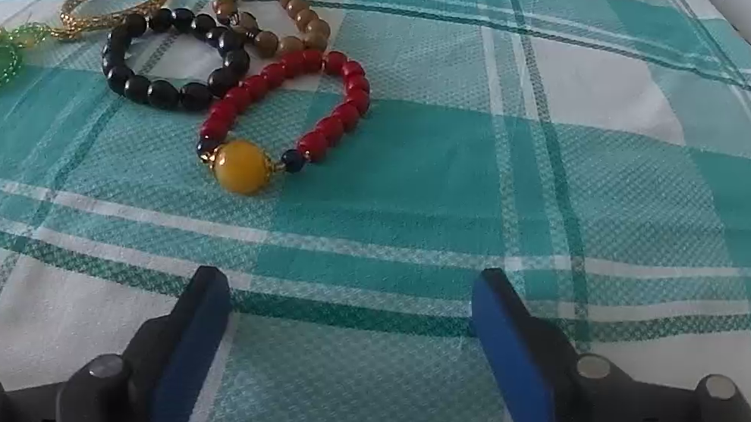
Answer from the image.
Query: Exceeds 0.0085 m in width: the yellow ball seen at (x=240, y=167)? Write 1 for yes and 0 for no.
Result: 1
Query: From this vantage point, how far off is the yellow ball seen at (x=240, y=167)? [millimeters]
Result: about 141 mm
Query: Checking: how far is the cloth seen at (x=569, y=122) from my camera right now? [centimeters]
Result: about 18.4 cm
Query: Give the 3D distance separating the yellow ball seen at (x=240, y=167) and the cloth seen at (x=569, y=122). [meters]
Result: about 0.136 m
